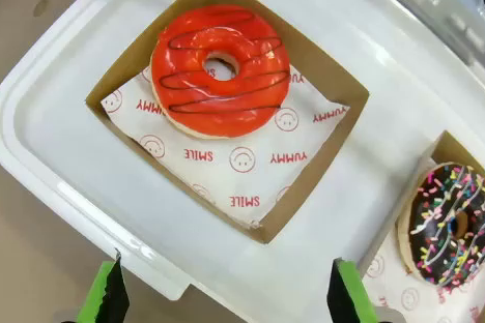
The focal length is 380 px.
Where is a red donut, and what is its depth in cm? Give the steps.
Pixel: (210, 108)
Edge pixels: (151, 71), (289, 71)
Size in the image = 289 − 151 = 138 px
True size ≈ 8.8 cm
Distance from the camera = focal length × true size ÷ size in the image = 380 × 8.8 ÷ 138 = 24.2 cm
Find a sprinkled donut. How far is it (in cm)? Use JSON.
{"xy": [448, 224], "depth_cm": 23.2}
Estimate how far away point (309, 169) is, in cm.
25.0
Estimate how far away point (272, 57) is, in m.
0.234
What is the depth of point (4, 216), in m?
0.232
